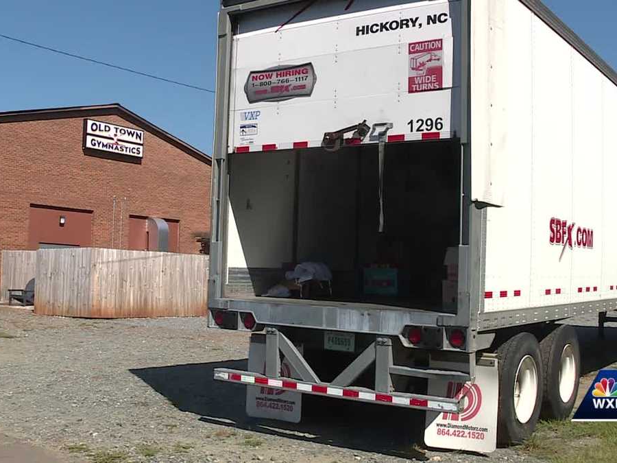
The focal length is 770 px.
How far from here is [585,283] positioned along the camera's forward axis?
27.9 feet

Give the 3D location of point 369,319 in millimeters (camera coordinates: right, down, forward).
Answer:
(521, 750, 6532)

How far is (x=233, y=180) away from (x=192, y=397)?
9.51 feet

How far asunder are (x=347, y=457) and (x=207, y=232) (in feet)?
100

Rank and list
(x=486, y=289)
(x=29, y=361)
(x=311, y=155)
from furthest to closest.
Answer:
(x=29, y=361) → (x=311, y=155) → (x=486, y=289)

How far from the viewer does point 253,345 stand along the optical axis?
7.42 meters

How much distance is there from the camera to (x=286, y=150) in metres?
7.63

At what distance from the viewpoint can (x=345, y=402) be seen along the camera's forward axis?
833 centimetres

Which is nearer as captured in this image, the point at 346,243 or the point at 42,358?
the point at 346,243

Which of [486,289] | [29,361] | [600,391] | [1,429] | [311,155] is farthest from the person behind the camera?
[29,361]

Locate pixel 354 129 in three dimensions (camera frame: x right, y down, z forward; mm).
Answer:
(406, -901, 6845)

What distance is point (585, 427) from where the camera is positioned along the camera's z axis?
25.0 ft

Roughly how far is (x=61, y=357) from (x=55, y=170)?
18920mm

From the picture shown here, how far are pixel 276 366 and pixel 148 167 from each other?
2750 cm

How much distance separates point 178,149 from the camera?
34.9 metres

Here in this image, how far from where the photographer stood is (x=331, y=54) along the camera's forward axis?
709cm

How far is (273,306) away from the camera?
7.14 metres

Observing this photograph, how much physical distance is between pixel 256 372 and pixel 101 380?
3662 mm

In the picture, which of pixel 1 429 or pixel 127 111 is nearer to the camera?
pixel 1 429

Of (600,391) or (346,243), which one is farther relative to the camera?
(346,243)

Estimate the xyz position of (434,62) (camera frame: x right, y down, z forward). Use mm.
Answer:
(1058, -1416, 6417)

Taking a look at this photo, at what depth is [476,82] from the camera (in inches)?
240

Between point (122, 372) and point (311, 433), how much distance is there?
4356 millimetres
